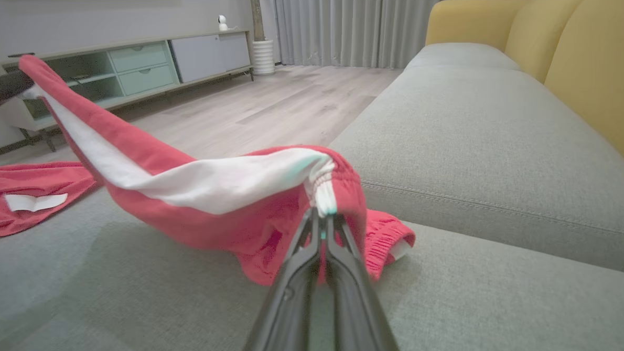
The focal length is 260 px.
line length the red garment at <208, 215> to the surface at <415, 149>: 40 centimeters
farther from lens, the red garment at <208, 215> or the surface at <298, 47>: The surface at <298, 47>
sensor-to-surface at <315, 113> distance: 185 centimeters
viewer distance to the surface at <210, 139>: 153 centimeters
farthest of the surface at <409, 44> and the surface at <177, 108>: The surface at <409, 44>
